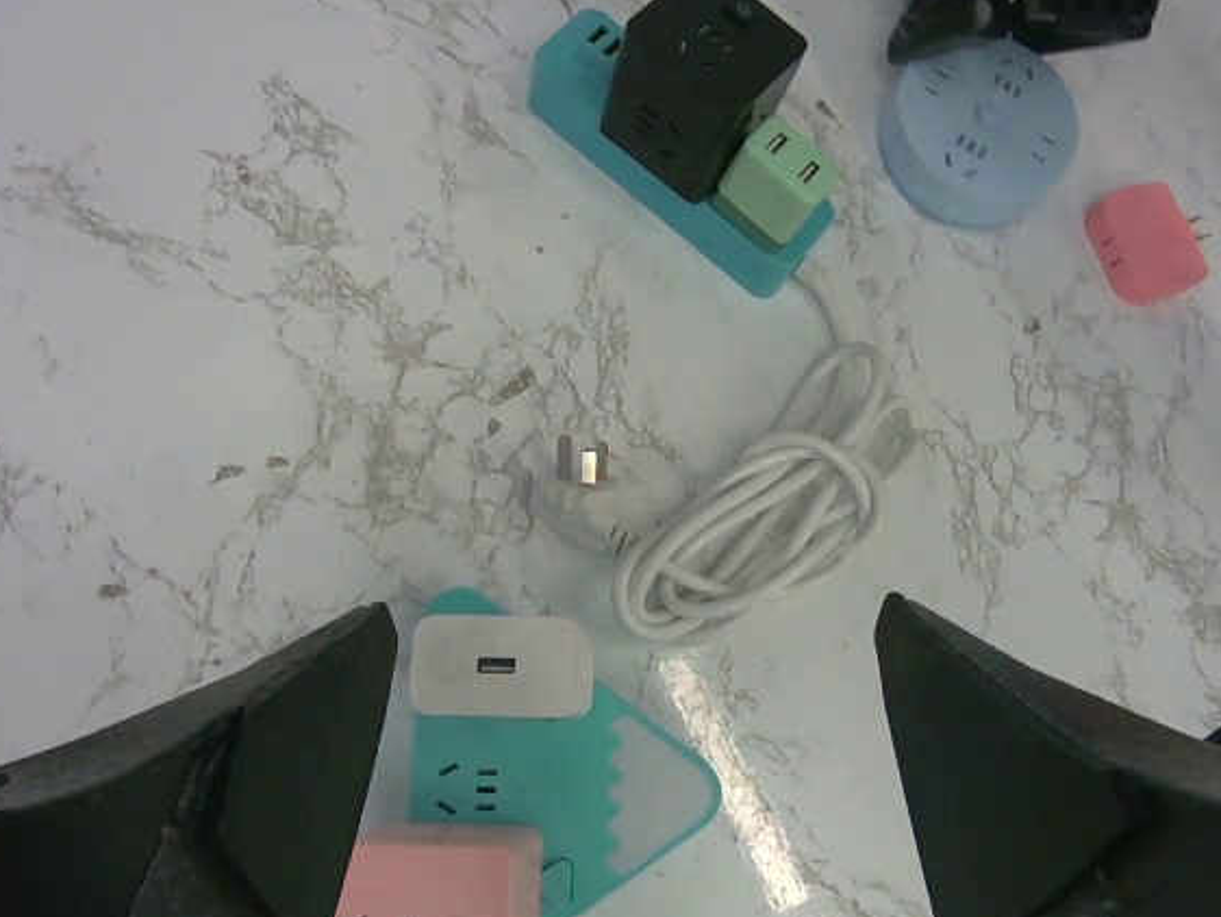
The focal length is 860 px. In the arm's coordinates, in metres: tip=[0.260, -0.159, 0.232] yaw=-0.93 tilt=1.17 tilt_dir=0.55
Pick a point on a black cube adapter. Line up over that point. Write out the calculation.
Black cube adapter: at (705, 59)
Where the gripper would land: (559, 687)
Error right in the image ~ 0.053 m
Error up in the image ~ 0.248 m
Image right, in the arm's axes = (cos(yaw), sin(yaw)) = (cos(-0.93), sin(-0.93)) = (0.598, -0.802)
Image up, in the arm's axes = (-sin(yaw), cos(yaw)) = (0.802, 0.598)
Move = error right * image right + error up * image up = 0.053 * (0.598, -0.802) + 0.248 * (0.802, 0.598) = (0.231, 0.106) m
Target = tip + move = (0.260, -0.159) + (0.231, 0.106) = (0.491, -0.053) m
Length of the move = sqrt(0.231**2 + 0.106**2) = 0.254 m
Lined up before the move (within 0.02 m)? 0.254 >= 0.02, so no
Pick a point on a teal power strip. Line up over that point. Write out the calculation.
Teal power strip: at (574, 64)
Where the gripper would land: (559, 687)
Error right in the image ~ 0.006 m
Error up in the image ~ 0.292 m
Image right, in the arm's axes = (cos(yaw), sin(yaw)) = (cos(-0.93), sin(-0.93)) = (0.598, -0.802)
Image up, in the arm's axes = (-sin(yaw), cos(yaw)) = (0.802, 0.598)
Move = error right * image right + error up * image up = 0.006 * (0.598, -0.802) + 0.292 * (0.802, 0.598) = (0.238, 0.170) m
Target = tip + move = (0.260, -0.159) + (0.238, 0.170) = (0.498, 0.011) m
Length of the move = sqrt(0.238**2 + 0.170**2) = 0.292 m
Lined up before the move (within 0.02 m)? 0.292 >= 0.02, so no
